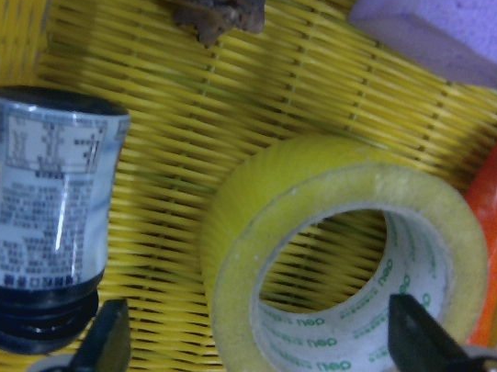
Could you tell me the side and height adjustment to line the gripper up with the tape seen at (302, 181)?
right by 16 mm; up by 48 mm

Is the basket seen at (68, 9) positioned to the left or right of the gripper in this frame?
left

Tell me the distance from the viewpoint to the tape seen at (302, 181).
149 mm

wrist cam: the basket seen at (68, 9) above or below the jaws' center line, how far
up by 112 mm

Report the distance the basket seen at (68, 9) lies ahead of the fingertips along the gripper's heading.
20 mm

